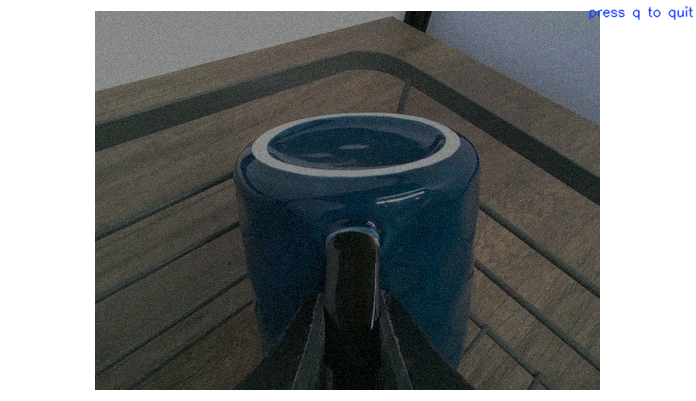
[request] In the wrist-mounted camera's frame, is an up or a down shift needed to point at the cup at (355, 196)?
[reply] Up
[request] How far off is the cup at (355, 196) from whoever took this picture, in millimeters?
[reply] 88 mm
